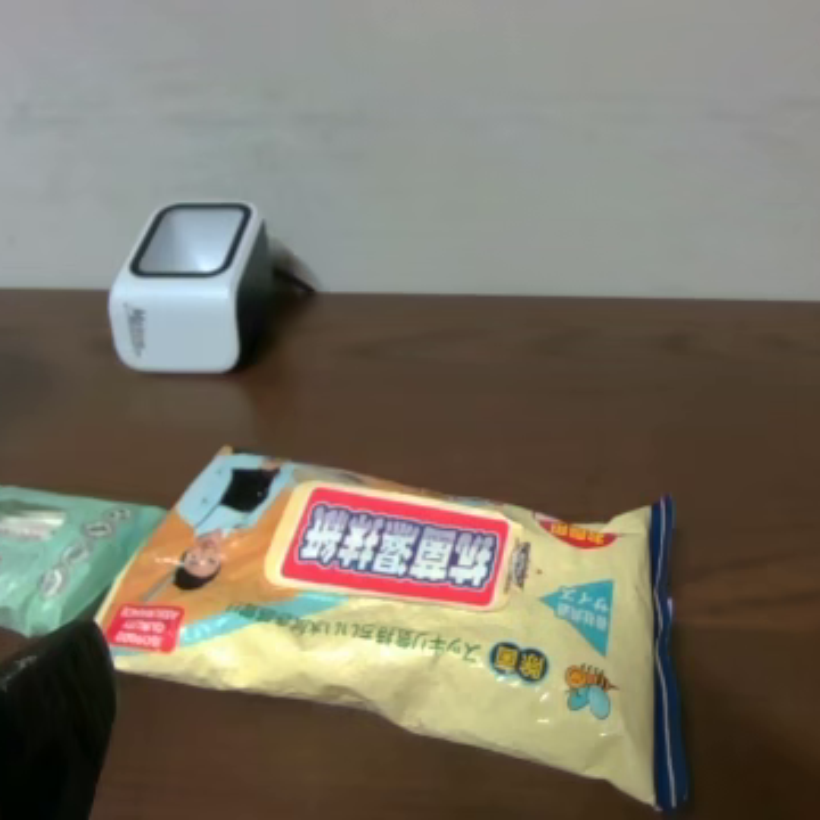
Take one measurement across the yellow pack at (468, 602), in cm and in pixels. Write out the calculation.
Real span ≈ 19.8 cm
Endpoints: (163, 525), (669, 654)
Span in pixels = sqrt((669 - 163)^2 + (654 - 525)^2) = 522 px
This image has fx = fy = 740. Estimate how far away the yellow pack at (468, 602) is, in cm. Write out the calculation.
Distance from the camera = focal length * real span / span in pixels = 740 * 19.8 / 522 = 28.1 cm
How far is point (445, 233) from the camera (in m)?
0.578
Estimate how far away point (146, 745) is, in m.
0.265
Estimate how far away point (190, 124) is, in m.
0.551
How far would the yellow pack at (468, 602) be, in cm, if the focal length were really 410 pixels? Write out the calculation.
Distance from the camera = focal length * real span / span in pixels = 410 * 19.8 / 522 = 15.6 cm
